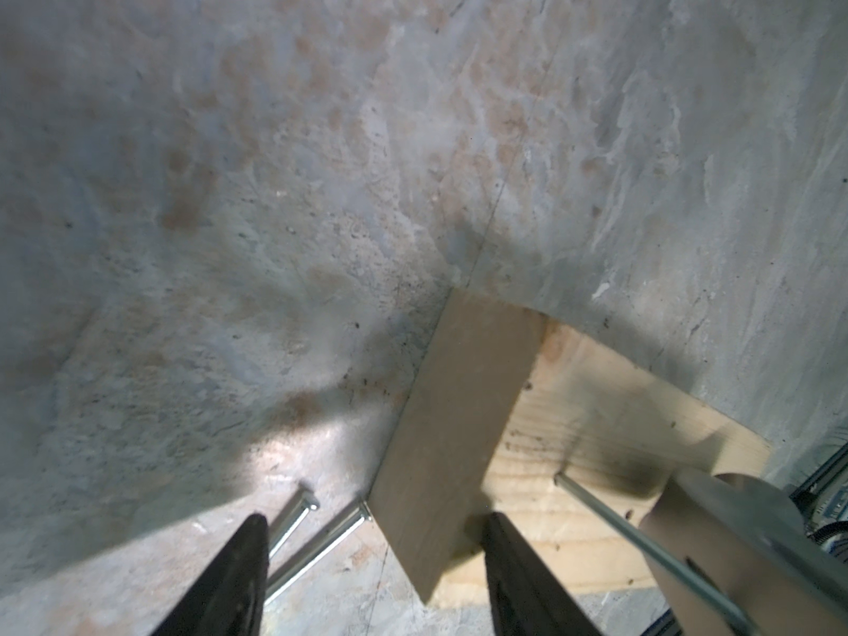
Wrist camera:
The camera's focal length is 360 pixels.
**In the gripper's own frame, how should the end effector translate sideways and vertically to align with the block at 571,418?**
right by 5.6cm, then up by 2.0cm

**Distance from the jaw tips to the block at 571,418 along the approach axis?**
1.6cm

